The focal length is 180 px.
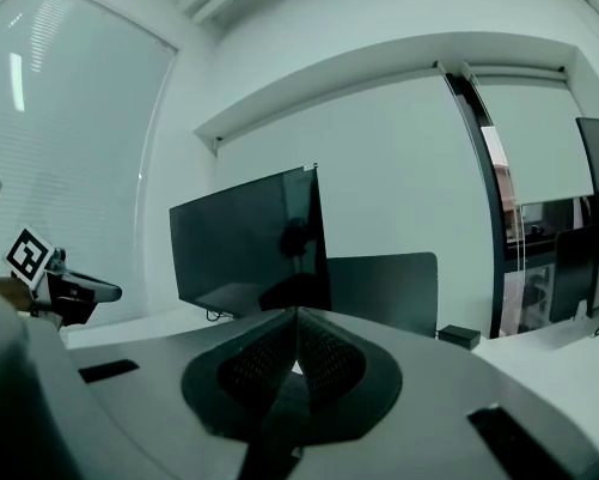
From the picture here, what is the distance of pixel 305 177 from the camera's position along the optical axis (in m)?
0.35

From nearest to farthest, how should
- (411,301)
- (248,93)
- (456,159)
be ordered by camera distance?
(411,301), (456,159), (248,93)

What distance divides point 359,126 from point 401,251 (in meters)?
0.51

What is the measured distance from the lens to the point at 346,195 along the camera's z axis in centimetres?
65.5

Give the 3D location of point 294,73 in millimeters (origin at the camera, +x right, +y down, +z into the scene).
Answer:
(-22, -696, 580)

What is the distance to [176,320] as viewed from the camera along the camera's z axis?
0.66 meters

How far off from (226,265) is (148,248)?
21.73 inches

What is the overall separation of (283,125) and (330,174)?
0.37m

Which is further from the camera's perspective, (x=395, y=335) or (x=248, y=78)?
(x=248, y=78)

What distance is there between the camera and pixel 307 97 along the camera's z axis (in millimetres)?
715

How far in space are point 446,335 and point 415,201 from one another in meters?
0.42

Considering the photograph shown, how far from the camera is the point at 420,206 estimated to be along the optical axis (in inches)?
21.20

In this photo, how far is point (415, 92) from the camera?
50.6 cm

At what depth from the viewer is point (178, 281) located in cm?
62.6

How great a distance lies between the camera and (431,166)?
0.51m

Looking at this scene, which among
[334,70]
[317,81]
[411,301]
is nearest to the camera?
[411,301]

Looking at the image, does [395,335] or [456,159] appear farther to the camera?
[456,159]

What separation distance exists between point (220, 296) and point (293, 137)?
2.352 ft

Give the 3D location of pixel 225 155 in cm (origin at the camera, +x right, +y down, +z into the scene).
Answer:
(-44.6, -50.0, 96.2)

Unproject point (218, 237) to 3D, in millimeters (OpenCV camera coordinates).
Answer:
(-226, -4, 479)

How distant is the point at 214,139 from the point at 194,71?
0.55 meters

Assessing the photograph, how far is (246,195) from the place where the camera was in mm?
418

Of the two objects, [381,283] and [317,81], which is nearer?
[381,283]
